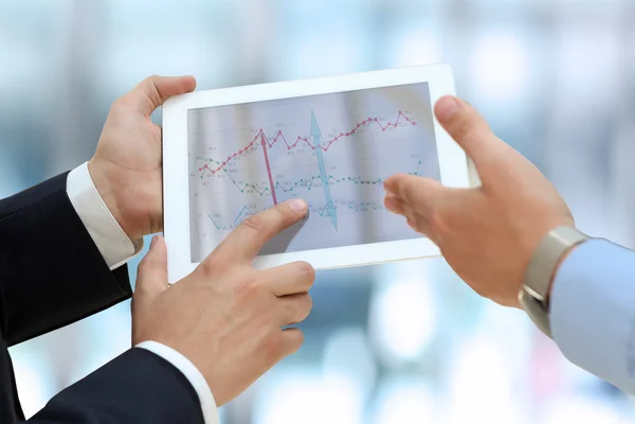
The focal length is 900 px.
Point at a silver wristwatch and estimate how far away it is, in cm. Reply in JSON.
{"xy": [545, 274], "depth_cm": 52.6}
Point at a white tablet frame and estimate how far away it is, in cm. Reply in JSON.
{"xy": [287, 90], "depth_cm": 68.1}
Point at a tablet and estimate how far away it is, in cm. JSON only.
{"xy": [305, 164], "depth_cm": 67.0}
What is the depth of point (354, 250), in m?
0.645
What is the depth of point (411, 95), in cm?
67.0
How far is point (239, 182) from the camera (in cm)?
67.1
